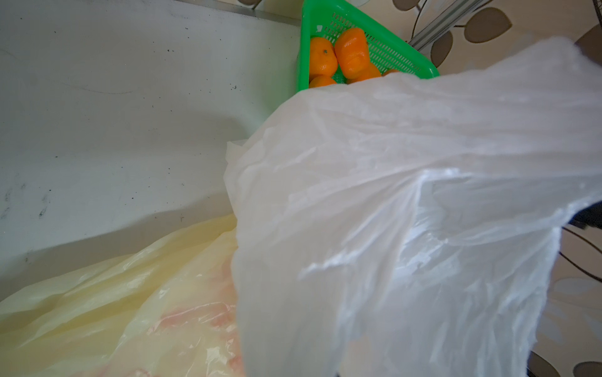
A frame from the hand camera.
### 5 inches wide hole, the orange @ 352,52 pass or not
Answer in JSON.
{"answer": true}

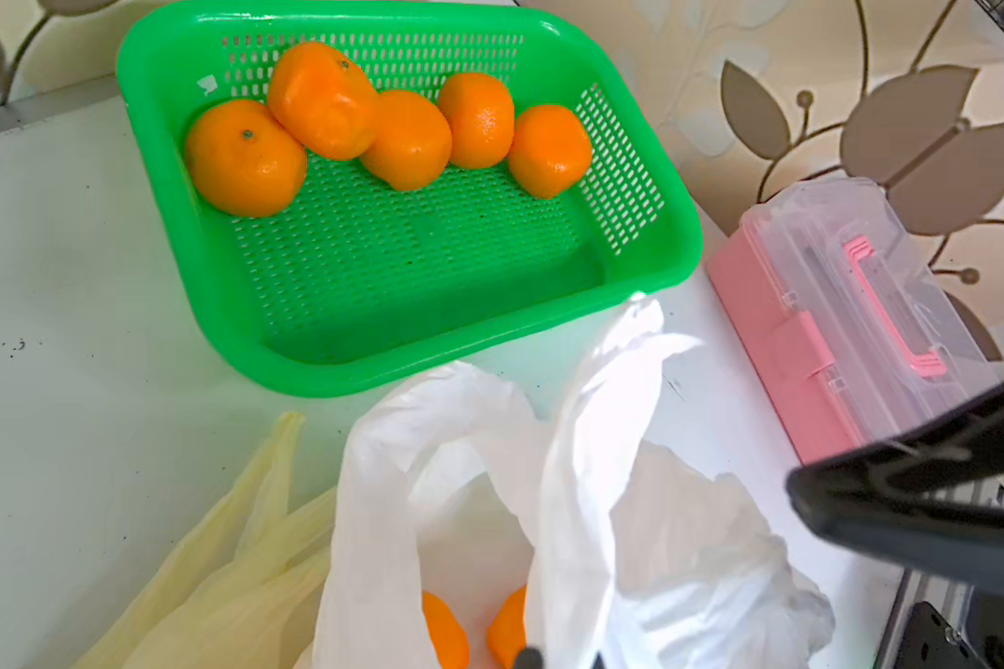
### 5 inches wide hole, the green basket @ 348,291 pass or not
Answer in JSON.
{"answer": false}

